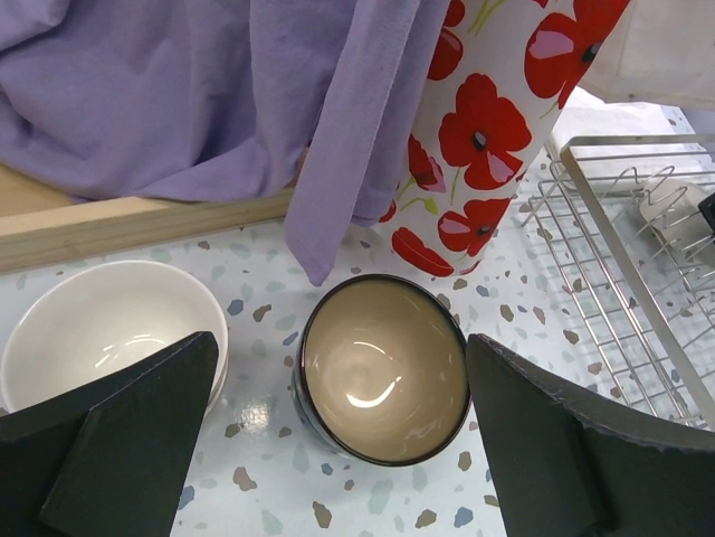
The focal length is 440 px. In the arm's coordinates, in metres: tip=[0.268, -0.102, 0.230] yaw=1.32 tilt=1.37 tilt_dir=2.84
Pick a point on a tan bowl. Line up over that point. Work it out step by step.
Tan bowl: pixel (385, 370)
Going straight down, the gripper lands at: (276, 440)
Gap right in the picture: about 0.075 m
Gap up in the picture: about 0.047 m
Picture right, in the arm's axes = (cos(yaw), sin(yaw)) = (cos(1.32), sin(1.32)) = (0.248, 0.969)
Picture up, in the arm's axes = (-sin(yaw), cos(yaw)) = (-0.969, 0.248)
Move = gap right * picture right + gap up * picture up = 0.075 * (0.248, 0.969) + 0.047 * (-0.969, 0.248) = (-0.027, 0.084) m
New position = tip + move = (0.268, -0.102) + (-0.027, 0.084) = (0.241, -0.018) m
Distance to move = sqrt((-0.027)^2 + 0.084^2) = 0.088 m
Lined up to begin with (within 0.02 m)? 0.088 >= 0.02, so no
